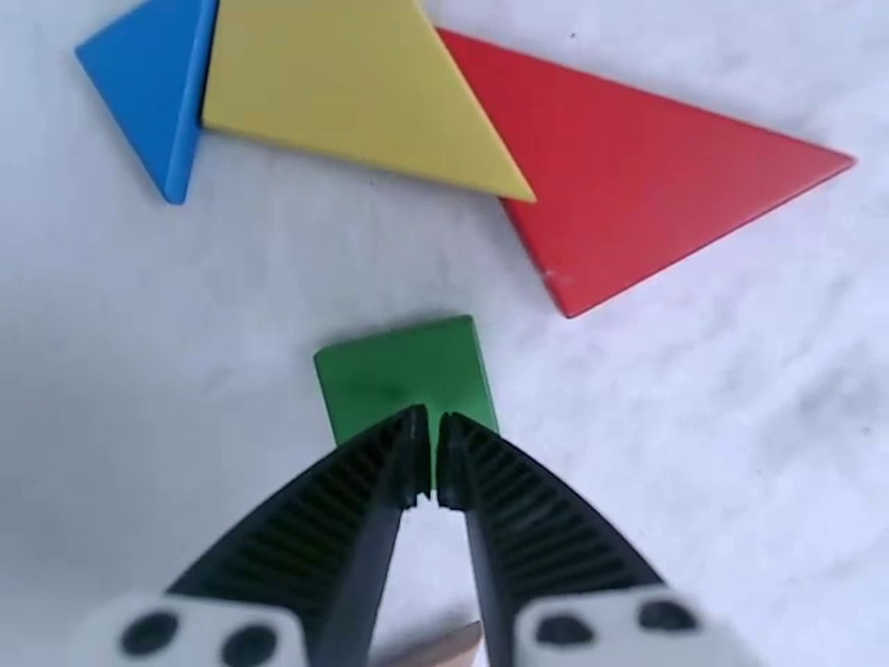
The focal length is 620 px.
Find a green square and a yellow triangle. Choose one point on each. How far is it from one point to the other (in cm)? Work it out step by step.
Green square: at (404, 367), depth ≈ 13.5 cm
Yellow triangle: at (349, 91), depth ≈ 12.2 cm
Offset across the image ≈ 5.5 cm
Depth offset = 13.5 - 12.2 = 1.3 cm
Straight-line distance = √(offset across the image² + depth offset²) = √(5.5² + 1.3²) = 5.7 cm
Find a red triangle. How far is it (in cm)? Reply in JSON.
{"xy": [639, 173], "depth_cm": 12.8}
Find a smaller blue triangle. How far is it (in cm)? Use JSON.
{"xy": [140, 71], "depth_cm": 12.2}
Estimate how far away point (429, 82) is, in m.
0.121
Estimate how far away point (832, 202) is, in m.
0.139
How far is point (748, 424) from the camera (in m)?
0.145
